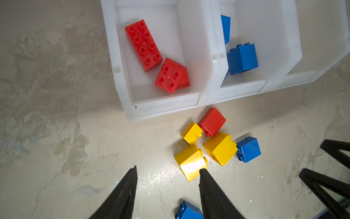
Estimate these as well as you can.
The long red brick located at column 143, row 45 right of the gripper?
No
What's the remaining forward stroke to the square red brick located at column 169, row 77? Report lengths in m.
0.117 m
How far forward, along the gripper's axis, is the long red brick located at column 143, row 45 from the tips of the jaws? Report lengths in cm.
14.2 cm
